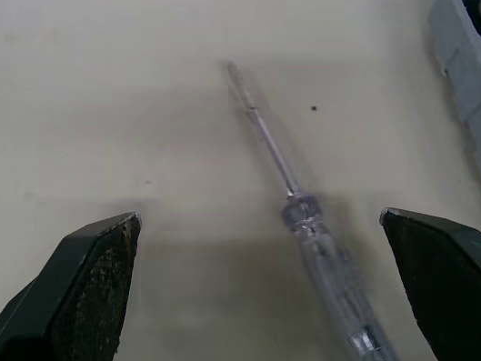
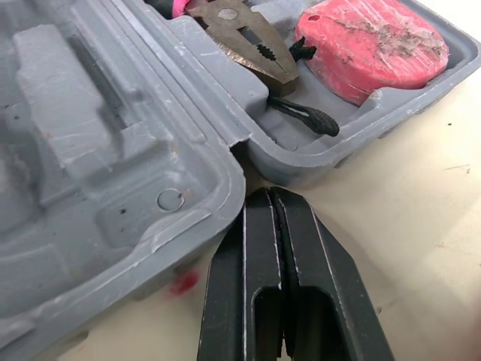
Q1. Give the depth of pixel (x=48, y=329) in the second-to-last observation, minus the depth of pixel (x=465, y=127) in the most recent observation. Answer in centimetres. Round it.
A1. -7 cm

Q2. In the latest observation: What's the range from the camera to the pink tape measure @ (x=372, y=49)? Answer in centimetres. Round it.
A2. 11 cm

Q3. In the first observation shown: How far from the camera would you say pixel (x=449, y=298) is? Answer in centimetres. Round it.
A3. 7 cm

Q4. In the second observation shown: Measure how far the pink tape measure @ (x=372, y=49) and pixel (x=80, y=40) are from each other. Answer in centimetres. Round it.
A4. 11 cm

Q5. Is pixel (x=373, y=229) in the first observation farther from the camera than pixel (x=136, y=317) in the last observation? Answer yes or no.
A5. yes

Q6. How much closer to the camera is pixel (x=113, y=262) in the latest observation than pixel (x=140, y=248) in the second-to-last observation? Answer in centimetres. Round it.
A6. 2 cm

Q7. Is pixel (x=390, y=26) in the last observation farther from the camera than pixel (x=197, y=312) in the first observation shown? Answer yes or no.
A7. yes

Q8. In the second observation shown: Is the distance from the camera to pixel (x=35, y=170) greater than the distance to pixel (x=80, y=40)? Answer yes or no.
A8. no

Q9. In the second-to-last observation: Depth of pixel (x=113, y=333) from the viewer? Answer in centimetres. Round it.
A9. 8 cm

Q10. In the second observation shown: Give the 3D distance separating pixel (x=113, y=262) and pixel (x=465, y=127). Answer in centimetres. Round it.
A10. 14 cm

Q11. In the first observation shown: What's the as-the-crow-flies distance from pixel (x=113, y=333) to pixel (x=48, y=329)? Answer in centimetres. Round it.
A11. 3 cm

